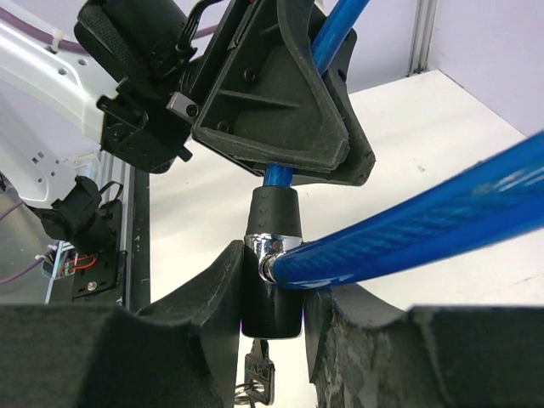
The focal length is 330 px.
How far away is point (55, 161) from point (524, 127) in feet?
2.524

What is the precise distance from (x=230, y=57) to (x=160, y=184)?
546 mm

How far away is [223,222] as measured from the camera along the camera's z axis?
57.8 cm

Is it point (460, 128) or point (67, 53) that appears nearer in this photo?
point (67, 53)

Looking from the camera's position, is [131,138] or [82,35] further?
[131,138]

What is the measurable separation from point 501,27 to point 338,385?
28.61 inches

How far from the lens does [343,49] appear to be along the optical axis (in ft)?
0.616

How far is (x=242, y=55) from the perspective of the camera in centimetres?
16.4

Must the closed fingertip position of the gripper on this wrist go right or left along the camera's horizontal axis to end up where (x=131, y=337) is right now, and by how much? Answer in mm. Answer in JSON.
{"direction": "left", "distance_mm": 16}

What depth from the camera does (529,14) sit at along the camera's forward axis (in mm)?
523

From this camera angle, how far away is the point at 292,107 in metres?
0.140

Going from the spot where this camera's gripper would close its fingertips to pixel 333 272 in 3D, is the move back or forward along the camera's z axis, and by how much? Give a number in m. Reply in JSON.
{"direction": "back", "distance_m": 0.070}

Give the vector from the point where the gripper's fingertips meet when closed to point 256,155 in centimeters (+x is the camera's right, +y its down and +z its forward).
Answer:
(-0.8, -4.2, -0.2)

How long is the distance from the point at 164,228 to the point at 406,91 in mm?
594

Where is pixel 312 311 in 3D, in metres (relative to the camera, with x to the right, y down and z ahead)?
(0.011, 0.031, 0.098)

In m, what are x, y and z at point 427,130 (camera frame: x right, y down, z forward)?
(0.299, -0.151, 0.647)

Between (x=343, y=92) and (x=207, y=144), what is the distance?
0.073m

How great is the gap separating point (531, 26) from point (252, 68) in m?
0.592

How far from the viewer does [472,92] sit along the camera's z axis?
69.3cm

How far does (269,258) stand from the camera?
0.398 ft

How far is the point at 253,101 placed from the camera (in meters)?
0.155

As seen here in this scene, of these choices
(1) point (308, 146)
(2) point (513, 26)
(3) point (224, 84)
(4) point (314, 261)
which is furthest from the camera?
(2) point (513, 26)

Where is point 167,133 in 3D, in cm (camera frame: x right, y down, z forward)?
(-9.0, -6.2, 27.8)

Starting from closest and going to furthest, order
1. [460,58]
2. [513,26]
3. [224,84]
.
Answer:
[224,84], [513,26], [460,58]

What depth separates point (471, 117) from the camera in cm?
65.1

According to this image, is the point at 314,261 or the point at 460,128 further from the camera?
the point at 460,128

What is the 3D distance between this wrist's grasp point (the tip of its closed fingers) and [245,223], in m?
0.422
